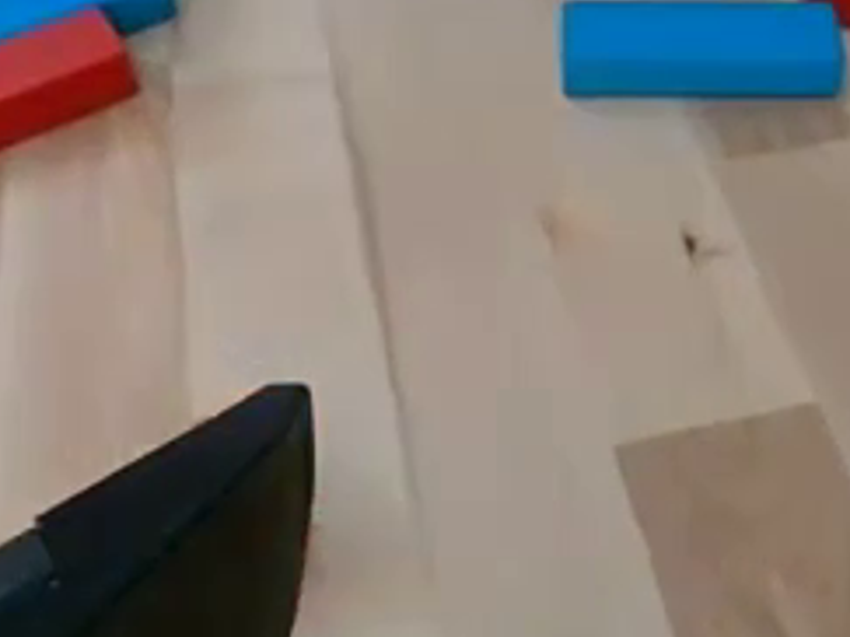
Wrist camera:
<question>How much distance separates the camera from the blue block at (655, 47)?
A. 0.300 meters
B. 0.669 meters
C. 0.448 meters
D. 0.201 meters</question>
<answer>A. 0.300 meters</answer>
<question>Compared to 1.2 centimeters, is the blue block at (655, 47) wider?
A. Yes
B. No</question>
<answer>A. Yes</answer>
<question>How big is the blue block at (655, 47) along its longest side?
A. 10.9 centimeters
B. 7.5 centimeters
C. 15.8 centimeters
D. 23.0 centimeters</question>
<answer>B. 7.5 centimeters</answer>
